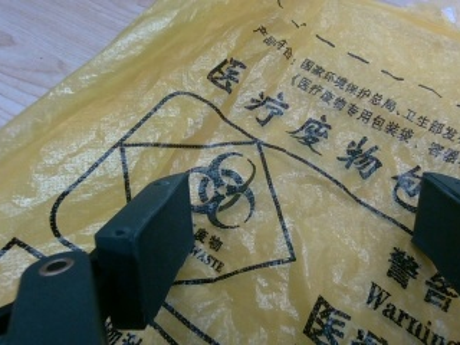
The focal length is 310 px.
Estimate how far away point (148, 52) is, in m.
0.140
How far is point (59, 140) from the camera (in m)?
0.117
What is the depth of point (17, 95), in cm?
13.3
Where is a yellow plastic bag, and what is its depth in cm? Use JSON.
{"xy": [315, 98], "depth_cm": 13.1}
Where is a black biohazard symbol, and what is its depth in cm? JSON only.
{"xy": [222, 184], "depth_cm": 11.2}
